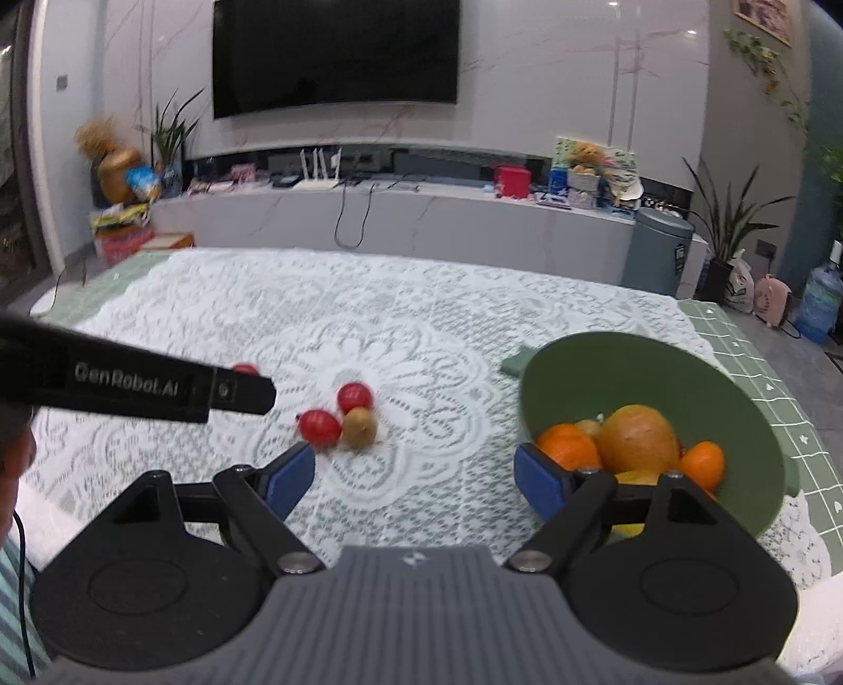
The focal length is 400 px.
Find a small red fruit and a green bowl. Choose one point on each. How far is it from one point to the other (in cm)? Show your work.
Small red fruit: at (352, 395), depth ≈ 30.2 cm
Green bowl: at (586, 374), depth ≈ 28.5 cm
Offset across the image ≈ 18.1 cm
Depth offset = 30.2 − 28.5 = 1.7 cm
Straight-line distance = √(offset across the image² + depth offset²) = √(18.1² + 1.7²) = 18.2 cm
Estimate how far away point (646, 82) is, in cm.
123.2
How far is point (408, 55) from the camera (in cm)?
130.3
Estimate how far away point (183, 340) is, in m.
0.401
